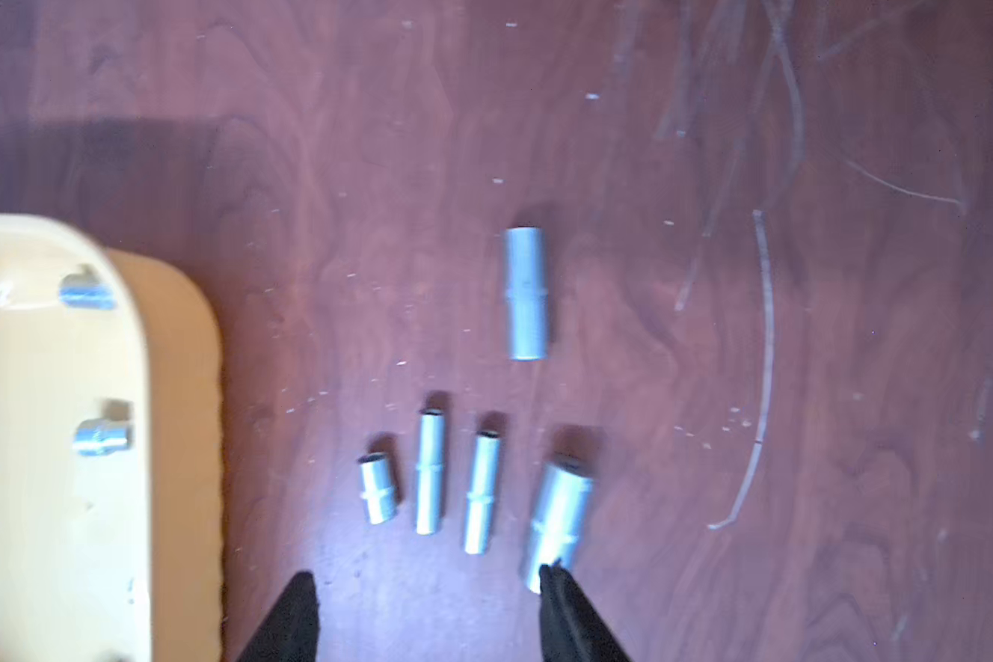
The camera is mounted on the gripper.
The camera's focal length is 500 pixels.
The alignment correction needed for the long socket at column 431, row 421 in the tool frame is 0.2 inches left and 1.5 inches down.
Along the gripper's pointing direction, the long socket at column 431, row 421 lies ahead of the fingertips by 4.0 inches.
